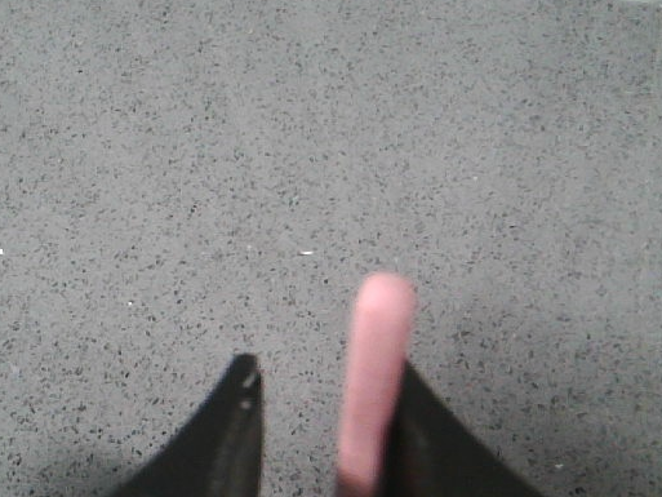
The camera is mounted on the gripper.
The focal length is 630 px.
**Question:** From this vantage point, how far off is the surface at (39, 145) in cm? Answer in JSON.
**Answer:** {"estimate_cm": 36.5}

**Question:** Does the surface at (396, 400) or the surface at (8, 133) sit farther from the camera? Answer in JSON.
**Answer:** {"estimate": "surface at (8, 133)"}

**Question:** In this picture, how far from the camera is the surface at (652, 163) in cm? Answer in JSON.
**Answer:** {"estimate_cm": 32.6}

